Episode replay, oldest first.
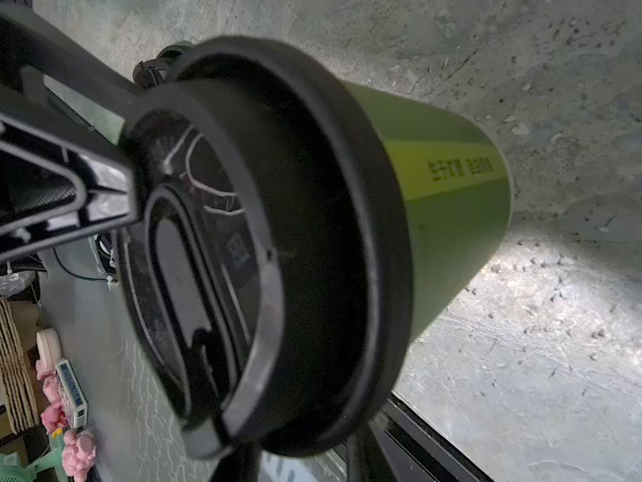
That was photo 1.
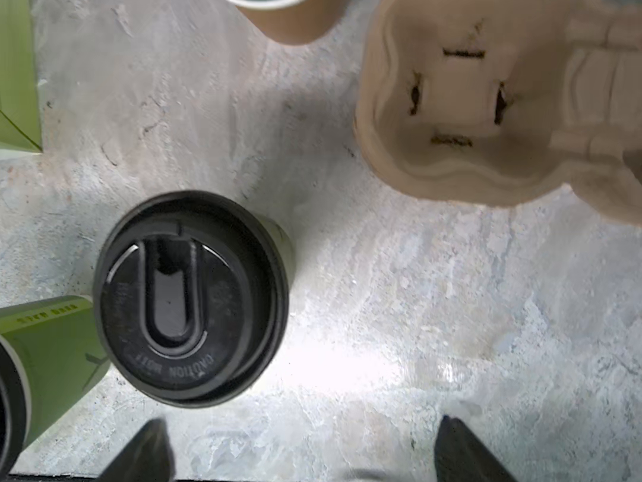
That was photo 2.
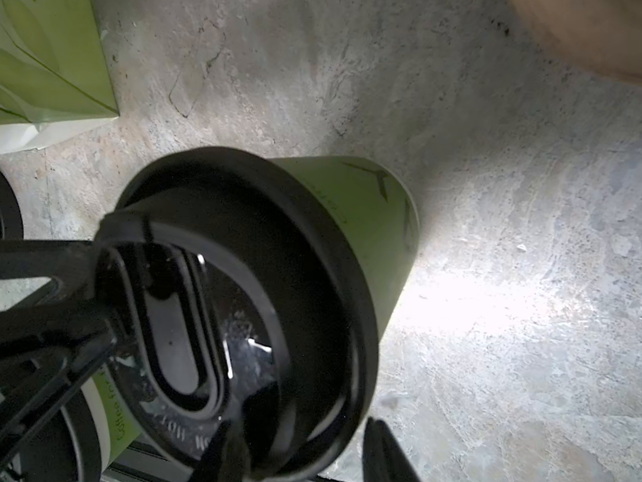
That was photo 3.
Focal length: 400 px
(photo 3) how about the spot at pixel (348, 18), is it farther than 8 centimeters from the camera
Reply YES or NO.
YES

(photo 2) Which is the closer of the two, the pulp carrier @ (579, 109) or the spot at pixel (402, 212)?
That's the pulp carrier @ (579, 109).

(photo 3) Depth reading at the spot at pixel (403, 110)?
The camera is 17.8 centimeters from the spot at pixel (403, 110).

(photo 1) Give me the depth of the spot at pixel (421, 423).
20.3 centimeters or so.

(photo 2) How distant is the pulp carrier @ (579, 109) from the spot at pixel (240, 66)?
About 20.1 centimeters, straight-line.

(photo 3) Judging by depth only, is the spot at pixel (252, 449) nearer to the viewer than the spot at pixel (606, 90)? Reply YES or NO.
YES

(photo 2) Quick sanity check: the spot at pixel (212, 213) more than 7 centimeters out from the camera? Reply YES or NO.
YES

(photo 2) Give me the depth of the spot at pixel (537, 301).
About 26.5 centimeters from the camera.

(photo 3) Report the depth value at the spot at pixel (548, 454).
Roughly 19.2 centimeters.

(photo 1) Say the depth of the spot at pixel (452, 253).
Roughly 9.4 centimeters.

